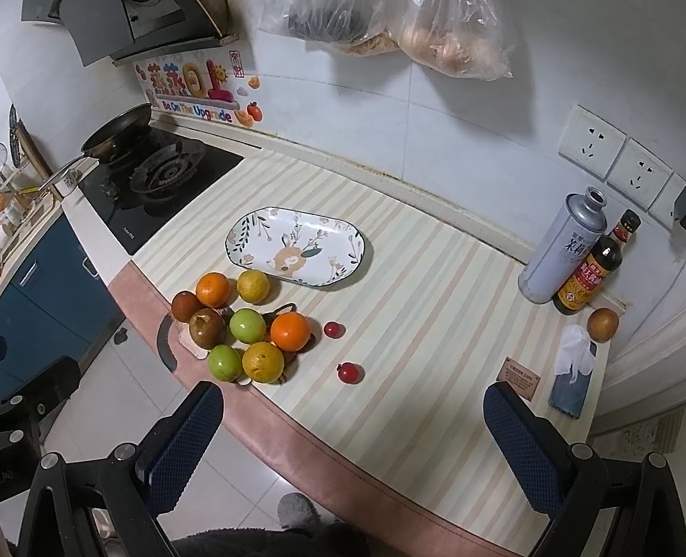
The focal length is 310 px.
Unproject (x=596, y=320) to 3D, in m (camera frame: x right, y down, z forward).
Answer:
(0.473, 0.072, 0.445)

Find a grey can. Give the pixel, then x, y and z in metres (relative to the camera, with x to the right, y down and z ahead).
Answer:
(561, 249), at (0.337, -0.050, 0.401)

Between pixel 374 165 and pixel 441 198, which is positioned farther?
pixel 374 165

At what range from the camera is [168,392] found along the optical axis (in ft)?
4.035

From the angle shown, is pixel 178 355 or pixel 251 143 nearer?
pixel 178 355

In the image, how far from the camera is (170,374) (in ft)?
4.196

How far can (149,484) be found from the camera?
2.35 inches

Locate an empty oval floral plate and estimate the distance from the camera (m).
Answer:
(297, 246), 0.608 m

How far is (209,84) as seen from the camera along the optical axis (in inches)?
29.74

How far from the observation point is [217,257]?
0.617m

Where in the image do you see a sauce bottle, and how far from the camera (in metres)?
[592,274], 0.400 metres

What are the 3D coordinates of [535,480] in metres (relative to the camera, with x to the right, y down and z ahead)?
(0.056, 0.058, 0.065)

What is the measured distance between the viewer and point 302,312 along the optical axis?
535 mm

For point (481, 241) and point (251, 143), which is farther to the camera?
point (251, 143)

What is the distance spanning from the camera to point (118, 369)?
1.292 metres

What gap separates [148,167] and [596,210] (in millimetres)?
1082

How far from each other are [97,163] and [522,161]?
4.811ft

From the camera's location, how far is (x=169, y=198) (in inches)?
29.03

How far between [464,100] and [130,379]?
170.9 centimetres

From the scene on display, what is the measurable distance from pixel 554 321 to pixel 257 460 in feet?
3.725

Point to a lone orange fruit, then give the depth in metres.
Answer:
[603, 325], 0.428 metres
